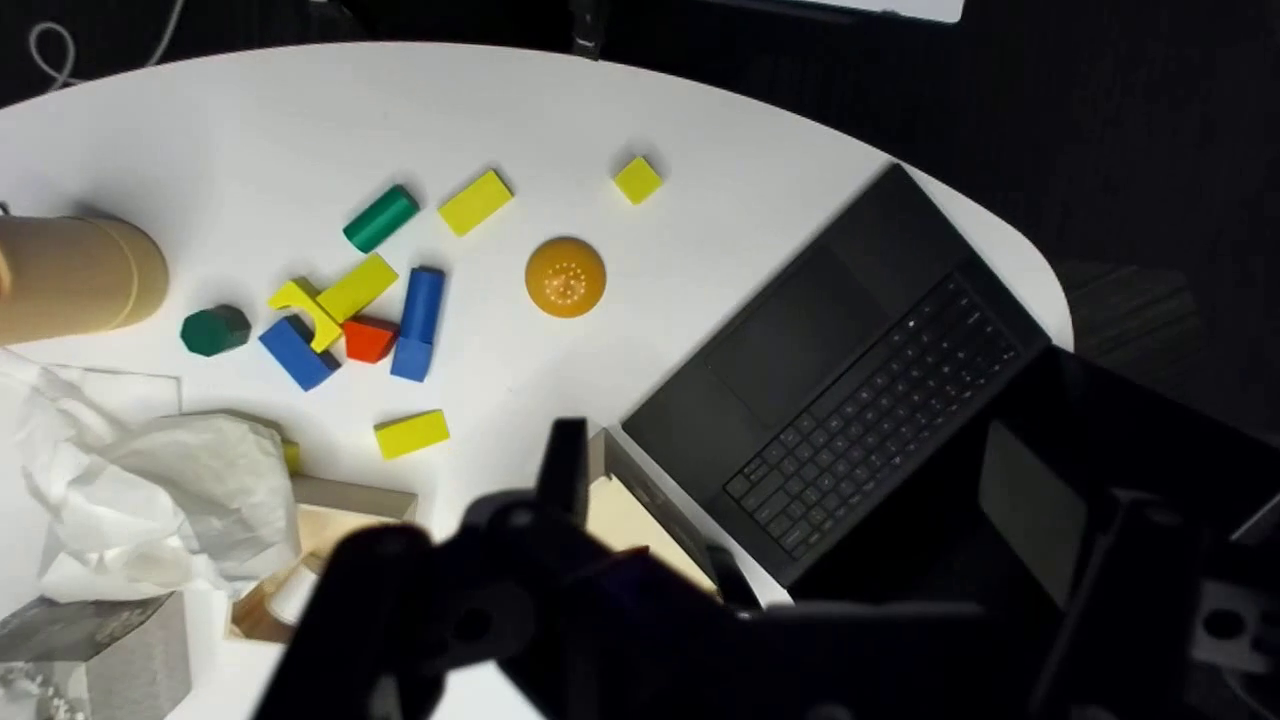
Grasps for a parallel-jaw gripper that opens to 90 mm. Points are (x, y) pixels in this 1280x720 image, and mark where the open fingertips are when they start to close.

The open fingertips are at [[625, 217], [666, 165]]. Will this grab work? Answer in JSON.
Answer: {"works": true}

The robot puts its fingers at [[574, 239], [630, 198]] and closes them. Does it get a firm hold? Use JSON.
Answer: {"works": false, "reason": "finger_hits_object"}

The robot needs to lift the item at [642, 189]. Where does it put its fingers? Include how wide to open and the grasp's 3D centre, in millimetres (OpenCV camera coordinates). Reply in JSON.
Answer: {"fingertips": [[614, 203], [660, 163]], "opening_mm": 52, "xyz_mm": [-7, -156, 640]}

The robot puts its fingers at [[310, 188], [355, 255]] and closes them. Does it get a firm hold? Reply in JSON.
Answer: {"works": false, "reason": "slips"}

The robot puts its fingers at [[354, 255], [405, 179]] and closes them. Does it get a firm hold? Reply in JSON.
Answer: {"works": true}

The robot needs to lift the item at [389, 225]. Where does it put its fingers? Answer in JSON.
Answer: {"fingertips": [[366, 198], [403, 242]]}

